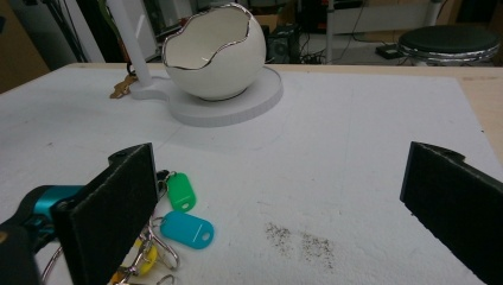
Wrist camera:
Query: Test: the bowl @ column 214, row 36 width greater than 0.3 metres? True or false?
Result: False.
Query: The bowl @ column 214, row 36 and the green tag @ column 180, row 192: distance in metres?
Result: 0.245 metres.
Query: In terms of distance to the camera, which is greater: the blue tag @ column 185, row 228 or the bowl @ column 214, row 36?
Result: The bowl.
